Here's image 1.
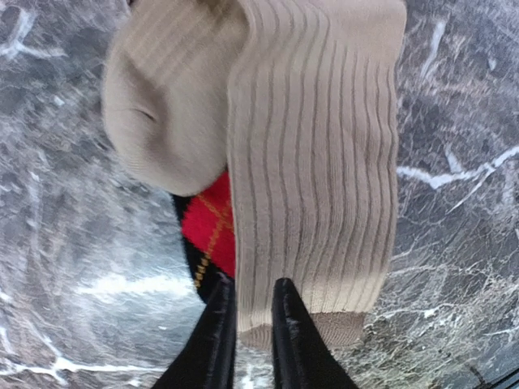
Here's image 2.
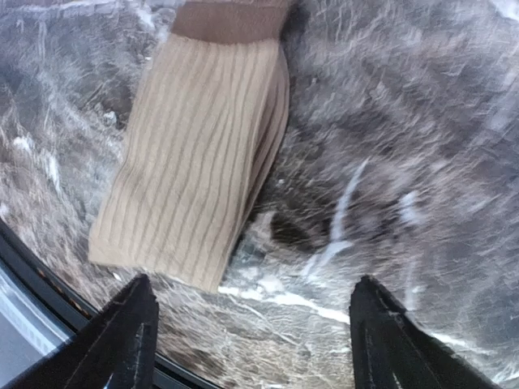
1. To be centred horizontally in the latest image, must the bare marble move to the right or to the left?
left
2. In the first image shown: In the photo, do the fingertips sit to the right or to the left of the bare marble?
right
